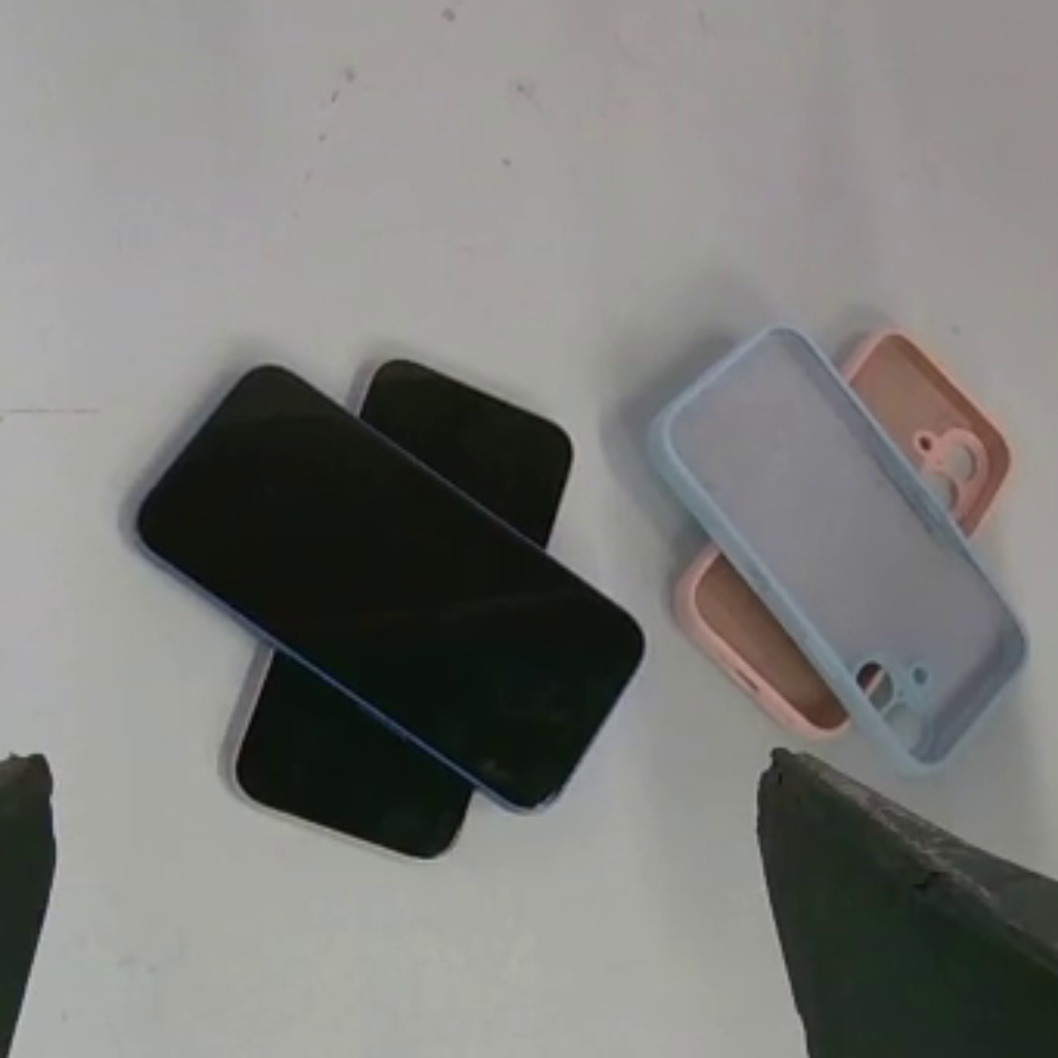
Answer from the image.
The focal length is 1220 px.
[request] How far away does the light blue case at x=805, y=494 sit from the point where this was shot?
[reply] approximately 42.0 cm
[request] The length of the light blue case at x=805, y=494 is what?
[reply] approximately 15.5 cm
[request] What's the range from the camera to the salmon-pink phone case at x=944, y=432?
[reply] approximately 45.5 cm
